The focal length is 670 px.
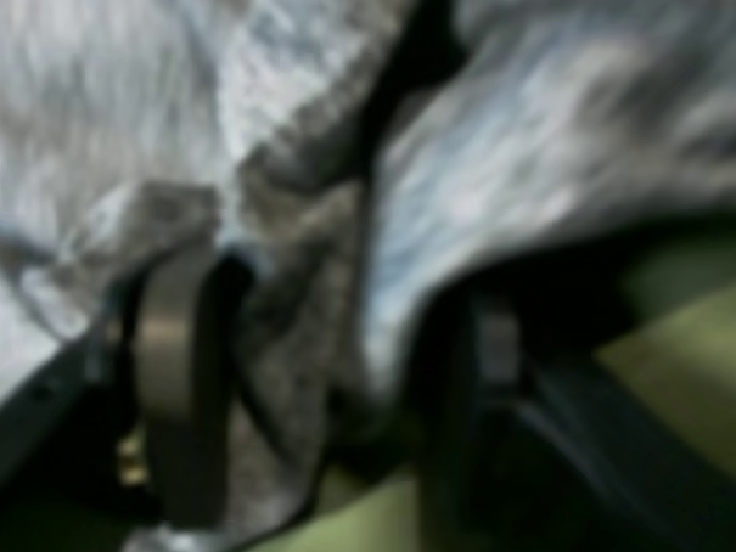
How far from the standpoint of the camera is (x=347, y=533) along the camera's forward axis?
107mm

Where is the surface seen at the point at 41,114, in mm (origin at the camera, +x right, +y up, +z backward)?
(-66, 33, -134)

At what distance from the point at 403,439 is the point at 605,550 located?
4.4 centimetres

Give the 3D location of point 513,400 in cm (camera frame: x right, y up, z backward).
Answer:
(1.7, -1.5, -8.1)

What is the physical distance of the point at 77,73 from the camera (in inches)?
5.26

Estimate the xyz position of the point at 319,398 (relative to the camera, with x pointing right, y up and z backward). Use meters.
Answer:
(-0.008, -0.020, -0.105)

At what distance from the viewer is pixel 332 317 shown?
0.10 meters

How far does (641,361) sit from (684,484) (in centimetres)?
4.1

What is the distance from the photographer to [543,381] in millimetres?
80

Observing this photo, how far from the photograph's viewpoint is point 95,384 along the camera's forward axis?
8.0cm

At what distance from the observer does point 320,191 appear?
110 millimetres

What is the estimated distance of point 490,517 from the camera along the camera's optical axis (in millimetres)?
90

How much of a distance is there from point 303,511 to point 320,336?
0.03 m

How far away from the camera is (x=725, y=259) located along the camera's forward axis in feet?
0.34

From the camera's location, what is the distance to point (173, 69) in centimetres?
13.0
